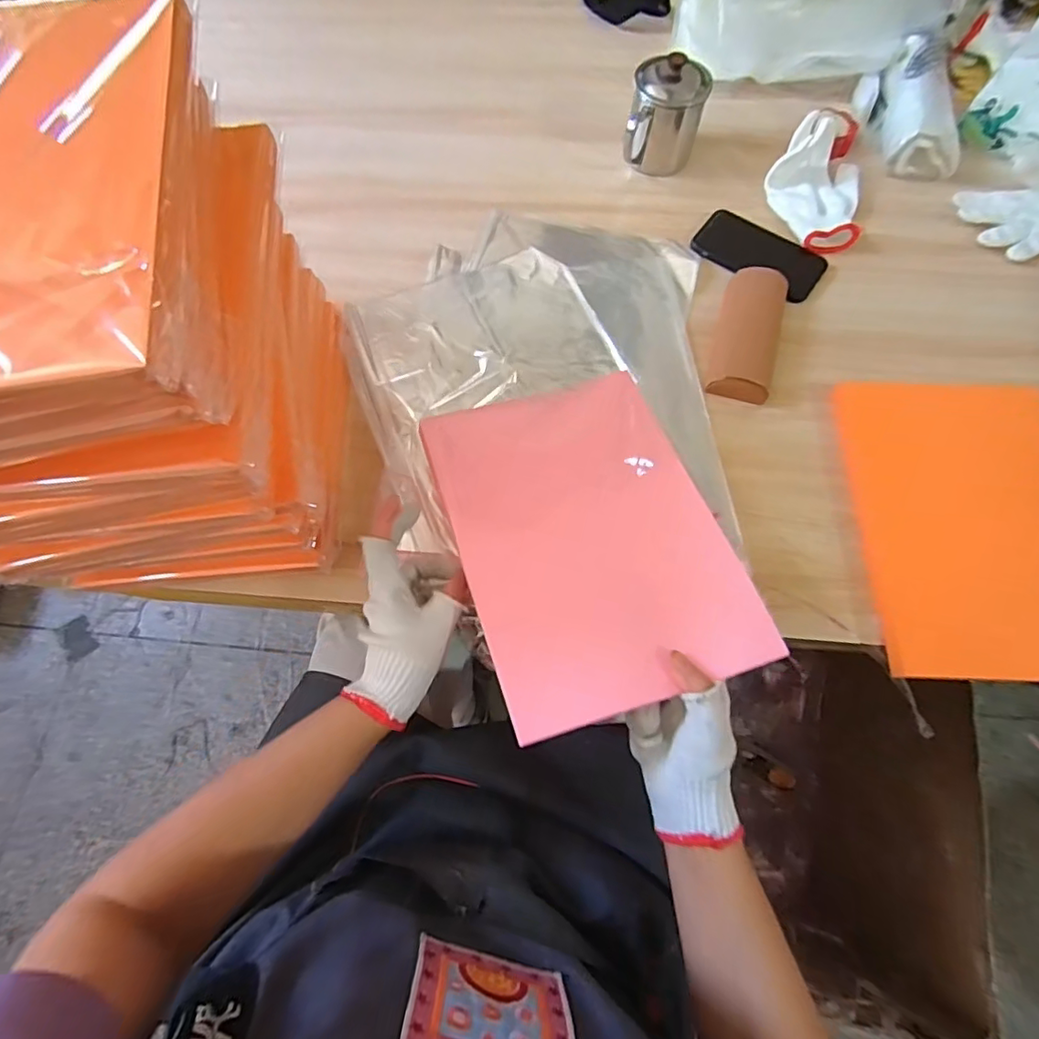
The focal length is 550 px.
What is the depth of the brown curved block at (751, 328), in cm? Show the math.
Opposite edges: (760, 268), (733, 400)
Physical span ≈ 14.8 cm
Apparent span = sqrt((760 - 733)^2 + (400 - 268)^2) = 135 px
Distance from the camera = focal length * physical span / apparent span = 550 * 14.8 / 135 = 60.3 cm
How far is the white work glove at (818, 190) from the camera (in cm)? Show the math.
Opposite edges: (817, 109), (822, 255)
Physical span ≈ 18.6 cm
Apparent span = sqrt((822 - 817)^2 + (255 - 109)^2) = 146 px
Distance from the camera = focal length * physical span / apparent span = 550 * 18.6 / 146 = 70.1 cm
